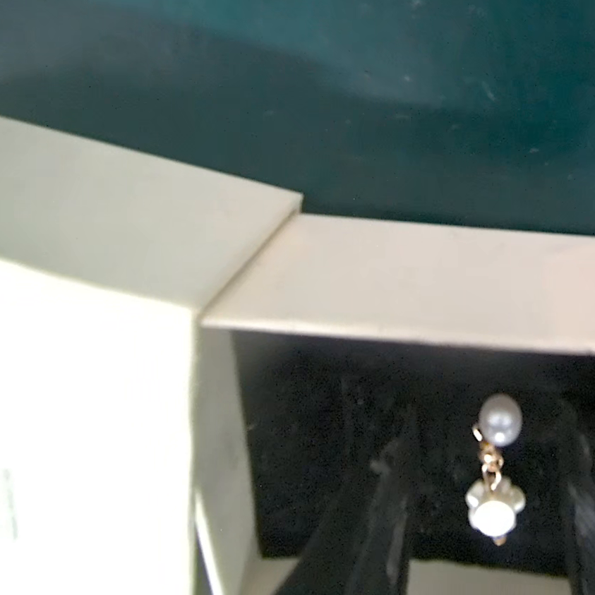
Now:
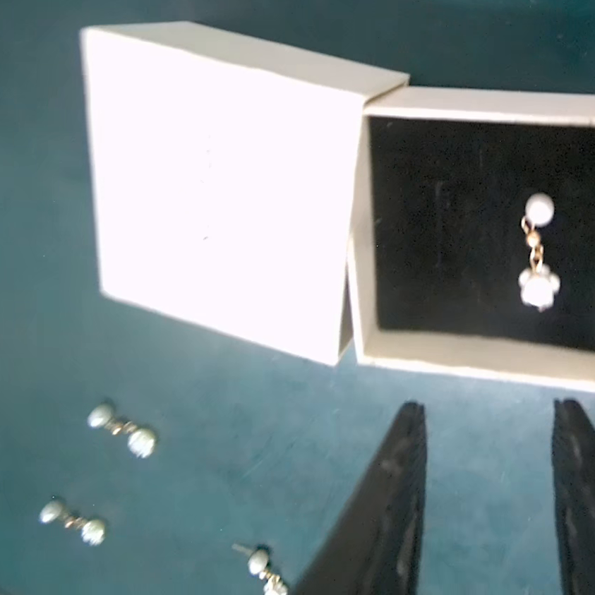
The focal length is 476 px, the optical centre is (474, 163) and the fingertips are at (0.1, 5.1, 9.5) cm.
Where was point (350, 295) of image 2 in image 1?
[206, 550]
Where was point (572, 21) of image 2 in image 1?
[551, 130]
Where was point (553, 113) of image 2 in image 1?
[521, 328]
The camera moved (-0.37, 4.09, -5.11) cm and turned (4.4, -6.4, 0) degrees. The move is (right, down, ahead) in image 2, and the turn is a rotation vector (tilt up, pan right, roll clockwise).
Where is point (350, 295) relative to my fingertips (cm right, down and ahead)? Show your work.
In image 1: (206, 550)
Lens distortion: small
Corrected for the turn = (206, 550) rotated by (-4.4, 6.4, 0) degrees = (257, 590)
Disparity in y = 590 - 295 = 295 px
Pixels from centre = 590 - 163 = 427 px
Depth = (focal length * move down - pixels from centre * move ahead) / disparity = (476 * 4.09 - 427 * (-5.11)) / 295 = (1946.84 - (-2181.97)) / 295 = 4128.81 / 295 = 14.0 cm
Right of the camera ≈ -3.7 cm
Down from the camera ≈ 3.6 cm
From the fingertips = (right, down, depth) - fingertips = (-3.7, 3.6, 14.0) - (0.1, 5.1, 9.5) = (-3.8, -1.5, 4.5) cm
Between the fingers? no
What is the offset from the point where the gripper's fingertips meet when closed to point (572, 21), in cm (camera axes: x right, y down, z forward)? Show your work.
In image 1: (551, 130)
Lens distortion: small
Corrected for the turn = (551, 130) rotated by (-4.4, 6.4, 0) degrees = (607, 166)
Disparity in y = 166 - 21 = 145 px
Pixels from centre = 166 - 163 = 3 px
Depth = (focal length * move down - pixels from centre * move ahead) / disparity = (476 * 4.09 - 3 * (-5.11)) / 145 = (1946.84 - (-15.33)) / 145 = 1962.17 / 145 = 13.5 cm
Right of the camera ≈ 2.8 cm
Down from the camera ≈ -3.8 cm
From the fingertips = (right, down, depth) - fingertips = (2.8, -3.8, 13.5) - (0.1, 5.1, 9.5) = (2.7, -8.9, 4.0) cm
Between the fingers? no
